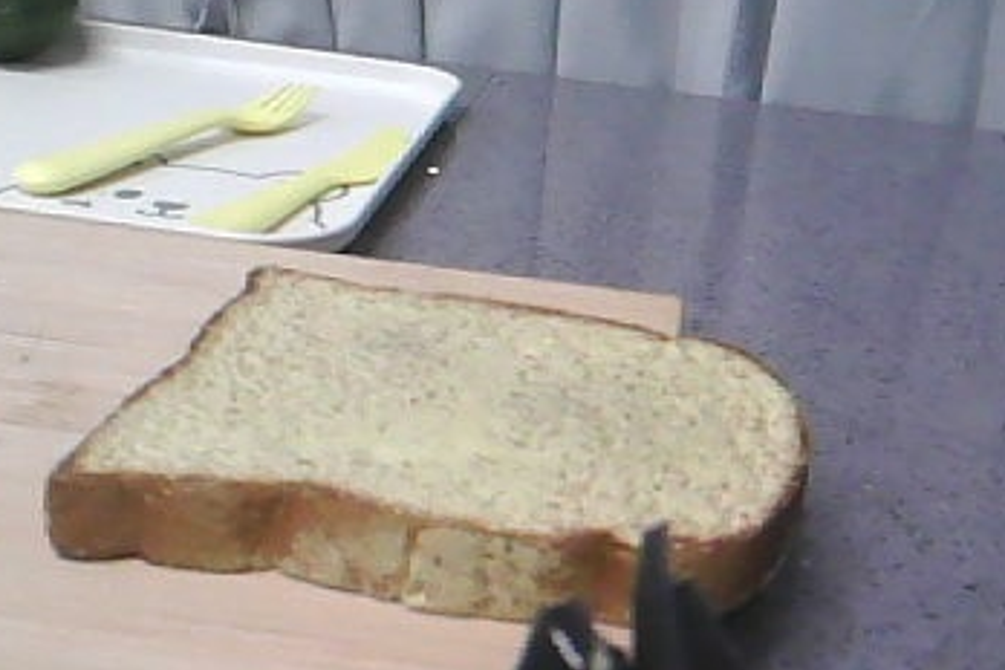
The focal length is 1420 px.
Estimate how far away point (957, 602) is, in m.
0.323
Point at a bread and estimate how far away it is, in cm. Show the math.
Position in the image: (428, 451)
Opposite edges: (121, 404), (798, 506)
Apparent size = √((798 - 121)² + (506 - 404)²) = 685 px
Physical size ≈ 14.0 cm
Depth = focal length · physical size / apparent size = 1420 · 14.0 / 685 = 29.0 cm
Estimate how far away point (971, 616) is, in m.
0.319
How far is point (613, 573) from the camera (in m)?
0.270
